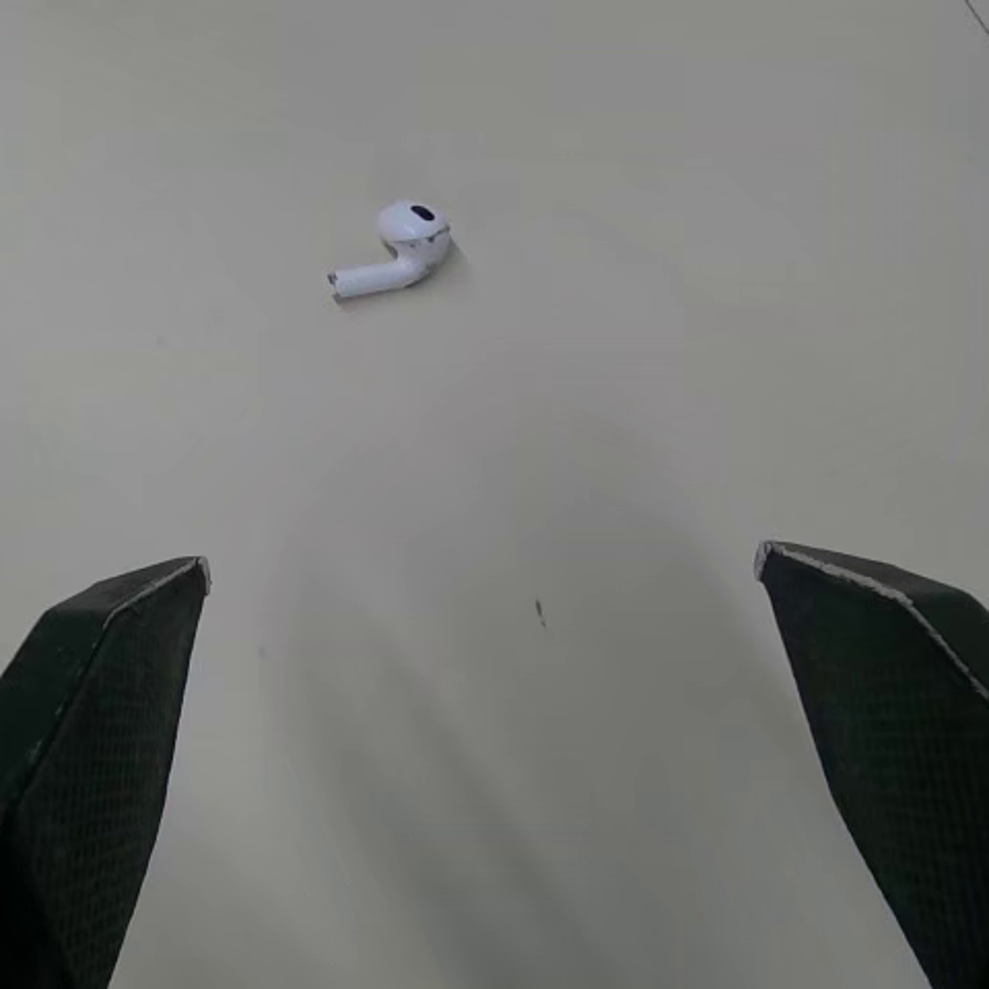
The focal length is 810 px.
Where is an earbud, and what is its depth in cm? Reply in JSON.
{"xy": [413, 231], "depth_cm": 18.3}
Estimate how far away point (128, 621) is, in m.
0.077
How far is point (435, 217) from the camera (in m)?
0.185
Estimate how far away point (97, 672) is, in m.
0.069
